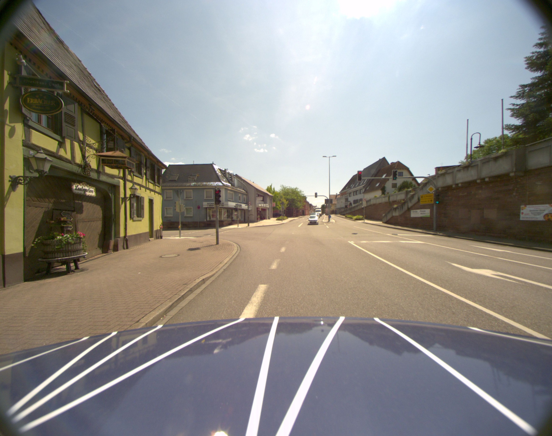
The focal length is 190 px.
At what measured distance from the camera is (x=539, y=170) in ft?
33.9

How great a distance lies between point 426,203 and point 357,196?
44.4m

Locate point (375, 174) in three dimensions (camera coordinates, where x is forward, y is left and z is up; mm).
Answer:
(56304, -28611, 13364)

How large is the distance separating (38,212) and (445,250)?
16.0 m

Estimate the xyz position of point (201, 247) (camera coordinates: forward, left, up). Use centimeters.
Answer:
(1128, 442, -159)

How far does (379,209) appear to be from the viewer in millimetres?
37902

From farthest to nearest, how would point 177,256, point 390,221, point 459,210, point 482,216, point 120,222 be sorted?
point 390,221 → point 459,210 → point 482,216 → point 120,222 → point 177,256

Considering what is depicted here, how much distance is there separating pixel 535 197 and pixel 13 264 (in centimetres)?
2164

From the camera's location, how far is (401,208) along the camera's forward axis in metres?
24.8

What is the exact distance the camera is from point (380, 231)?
2038cm

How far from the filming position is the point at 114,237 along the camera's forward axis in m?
9.67

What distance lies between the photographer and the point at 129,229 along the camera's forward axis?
36.2 feet

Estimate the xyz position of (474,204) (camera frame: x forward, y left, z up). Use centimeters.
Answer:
(1444, -1470, 118)

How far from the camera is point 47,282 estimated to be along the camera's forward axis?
17.8ft

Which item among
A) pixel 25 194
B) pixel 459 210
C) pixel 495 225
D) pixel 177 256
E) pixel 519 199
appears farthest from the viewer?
pixel 459 210

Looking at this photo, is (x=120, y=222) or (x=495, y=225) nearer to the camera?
(x=120, y=222)

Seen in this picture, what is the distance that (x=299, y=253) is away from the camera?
29.5 feet

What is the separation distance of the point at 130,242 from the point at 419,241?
17.7m

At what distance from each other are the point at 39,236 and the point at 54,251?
4.10 feet

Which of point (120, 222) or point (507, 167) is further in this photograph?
point (507, 167)

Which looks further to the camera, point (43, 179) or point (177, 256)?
point (177, 256)

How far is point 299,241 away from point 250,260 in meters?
5.84

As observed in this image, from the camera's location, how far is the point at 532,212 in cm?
1078
